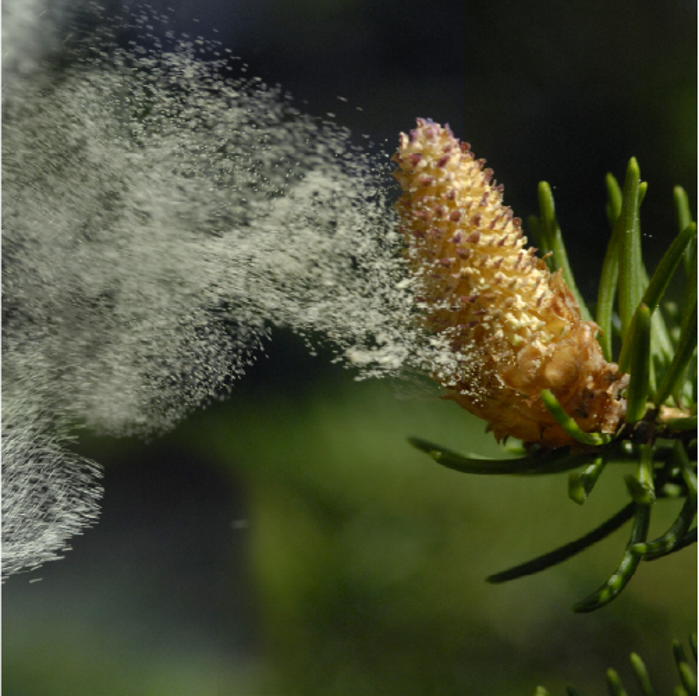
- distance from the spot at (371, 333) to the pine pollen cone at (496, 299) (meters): 0.018
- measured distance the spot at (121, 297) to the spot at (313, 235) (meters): 0.018
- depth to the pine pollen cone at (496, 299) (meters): 0.060
